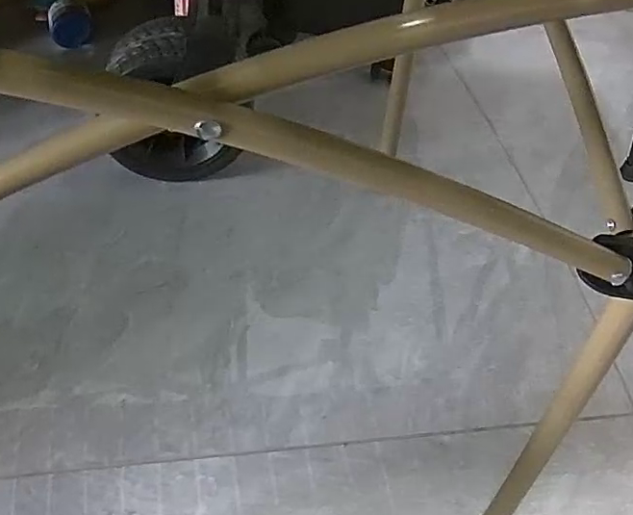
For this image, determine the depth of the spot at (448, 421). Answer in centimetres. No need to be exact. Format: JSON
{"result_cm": 60}
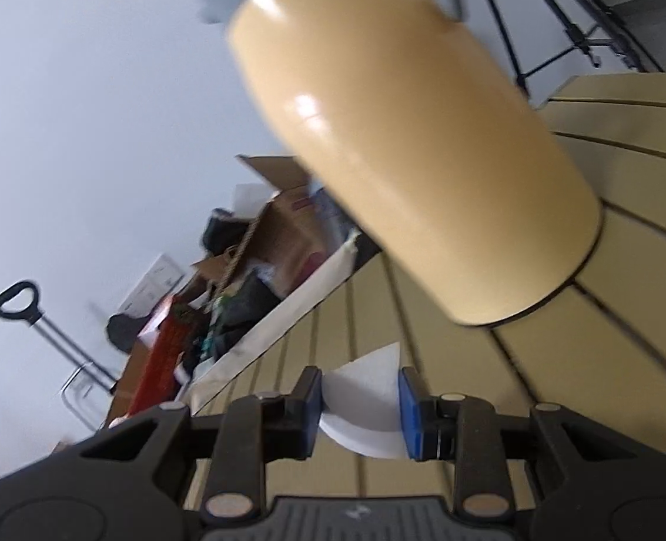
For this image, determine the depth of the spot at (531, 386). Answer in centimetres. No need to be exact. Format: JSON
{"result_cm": 20}
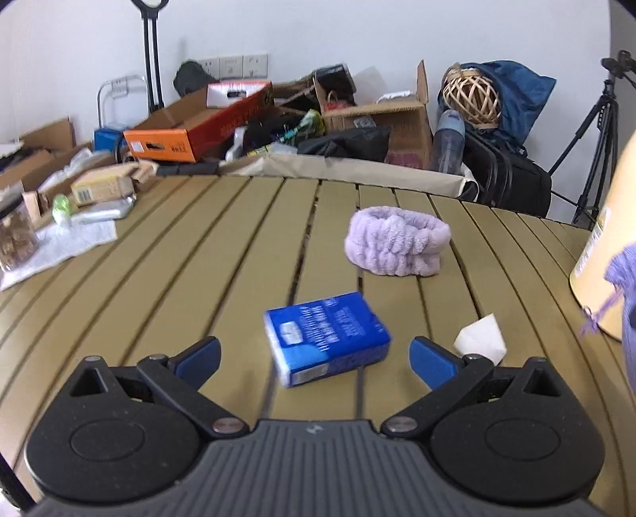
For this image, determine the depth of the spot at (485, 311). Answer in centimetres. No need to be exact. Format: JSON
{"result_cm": 25}
